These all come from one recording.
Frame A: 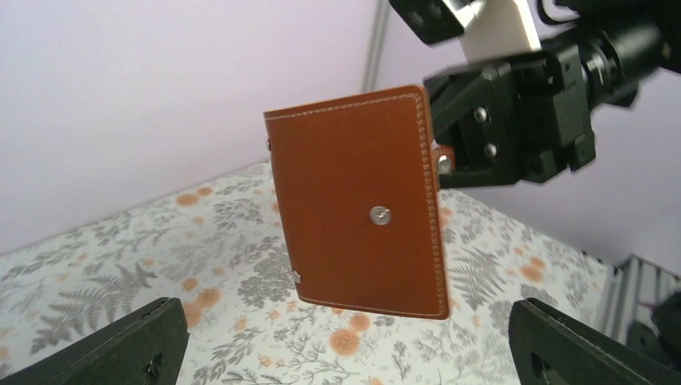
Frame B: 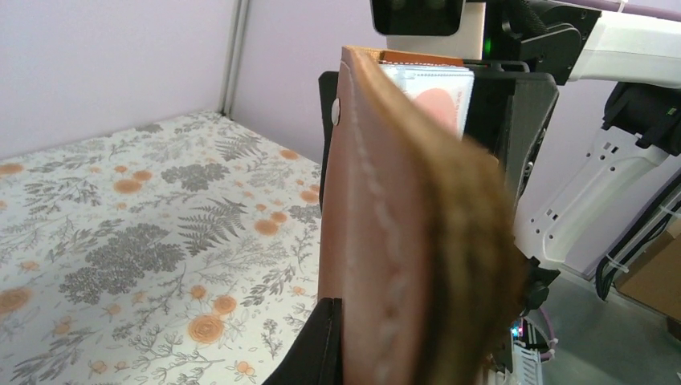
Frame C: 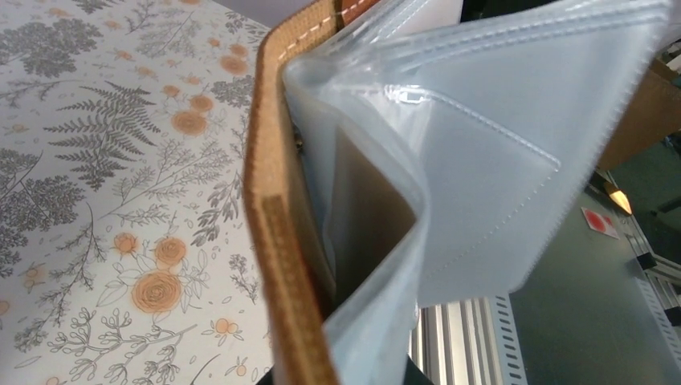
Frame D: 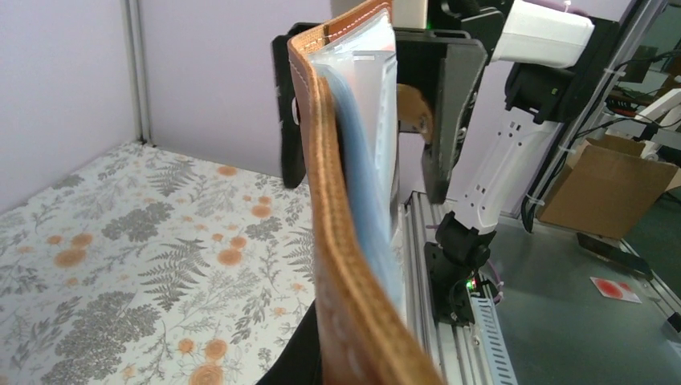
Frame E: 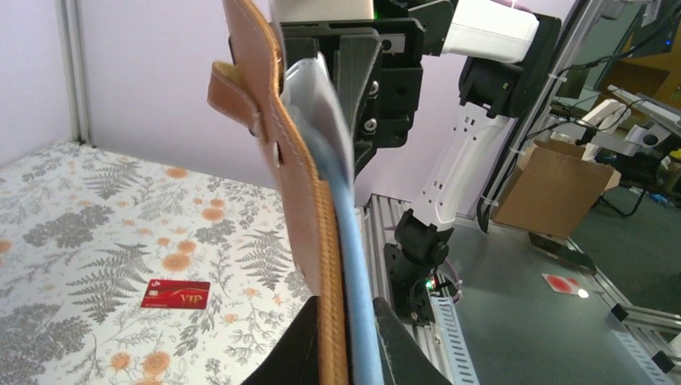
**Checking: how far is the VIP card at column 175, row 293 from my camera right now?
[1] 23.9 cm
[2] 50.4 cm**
2

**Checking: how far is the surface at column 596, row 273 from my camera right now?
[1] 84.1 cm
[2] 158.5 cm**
1

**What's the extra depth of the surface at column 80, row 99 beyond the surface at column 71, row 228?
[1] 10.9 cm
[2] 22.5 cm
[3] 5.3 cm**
2

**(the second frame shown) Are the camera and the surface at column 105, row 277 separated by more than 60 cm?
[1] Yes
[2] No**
2

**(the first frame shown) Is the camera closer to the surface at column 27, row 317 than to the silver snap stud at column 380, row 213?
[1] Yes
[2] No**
2

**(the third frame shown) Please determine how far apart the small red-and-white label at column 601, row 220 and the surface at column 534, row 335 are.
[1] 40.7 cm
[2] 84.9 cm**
1

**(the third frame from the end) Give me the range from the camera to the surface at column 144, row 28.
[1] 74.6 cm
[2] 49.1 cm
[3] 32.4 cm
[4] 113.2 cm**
2

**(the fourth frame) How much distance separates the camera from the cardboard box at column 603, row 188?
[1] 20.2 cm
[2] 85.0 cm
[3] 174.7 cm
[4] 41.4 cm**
2

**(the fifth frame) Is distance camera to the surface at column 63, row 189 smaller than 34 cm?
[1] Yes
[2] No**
2

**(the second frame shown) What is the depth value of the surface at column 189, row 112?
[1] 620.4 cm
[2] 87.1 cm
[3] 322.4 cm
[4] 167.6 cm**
2

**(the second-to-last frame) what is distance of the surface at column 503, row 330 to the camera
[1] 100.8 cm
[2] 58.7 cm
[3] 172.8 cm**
2

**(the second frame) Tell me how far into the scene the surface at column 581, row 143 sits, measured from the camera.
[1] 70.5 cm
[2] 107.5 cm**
1

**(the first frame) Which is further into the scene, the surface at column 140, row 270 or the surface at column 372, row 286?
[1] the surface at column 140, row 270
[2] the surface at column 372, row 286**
1

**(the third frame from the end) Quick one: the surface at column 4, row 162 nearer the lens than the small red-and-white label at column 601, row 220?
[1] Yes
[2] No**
1

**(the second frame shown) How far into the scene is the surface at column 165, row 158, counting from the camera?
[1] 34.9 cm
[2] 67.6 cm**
2

